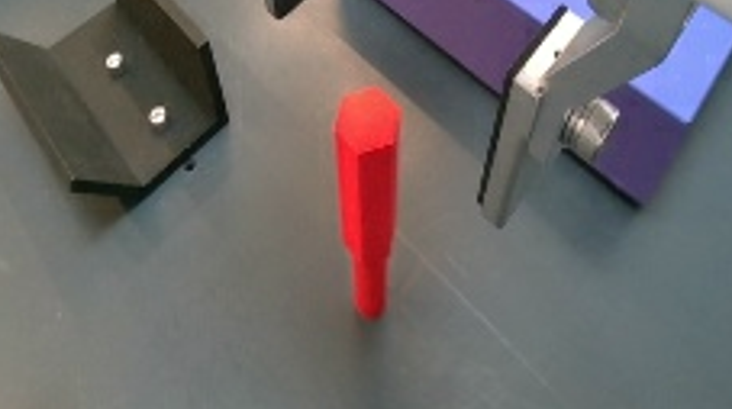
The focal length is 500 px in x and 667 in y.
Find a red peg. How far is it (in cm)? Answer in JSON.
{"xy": [366, 130], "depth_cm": 16.2}
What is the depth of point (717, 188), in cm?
26.8
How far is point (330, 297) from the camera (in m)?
0.25
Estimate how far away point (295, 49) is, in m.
0.32
